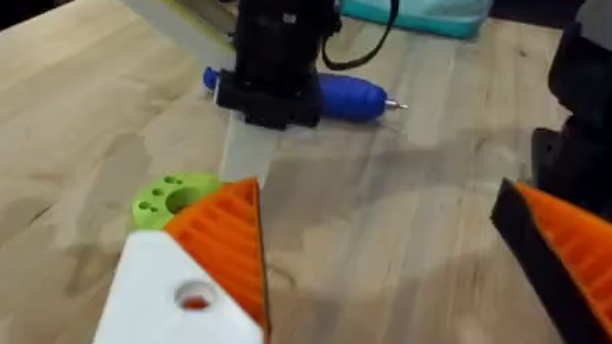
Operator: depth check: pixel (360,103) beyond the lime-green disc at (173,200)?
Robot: Yes
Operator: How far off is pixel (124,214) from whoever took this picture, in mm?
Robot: About 409 millimeters
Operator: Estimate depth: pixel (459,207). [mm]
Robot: About 467 millimeters
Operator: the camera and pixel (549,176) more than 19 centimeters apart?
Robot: Yes
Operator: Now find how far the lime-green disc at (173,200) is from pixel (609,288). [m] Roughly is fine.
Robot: About 0.33 meters
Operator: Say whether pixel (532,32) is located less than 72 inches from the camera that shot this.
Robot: Yes
